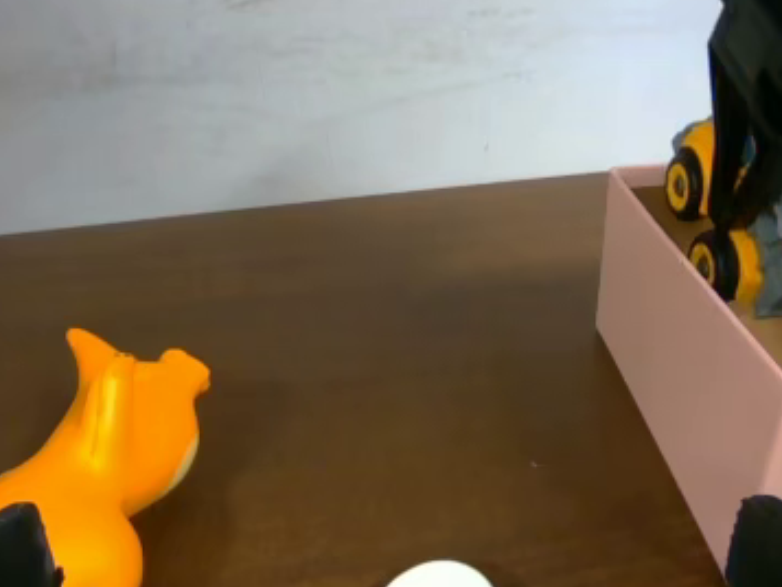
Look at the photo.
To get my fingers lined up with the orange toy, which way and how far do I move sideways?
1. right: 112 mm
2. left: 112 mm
2
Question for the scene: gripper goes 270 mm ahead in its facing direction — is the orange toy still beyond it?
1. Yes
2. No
2
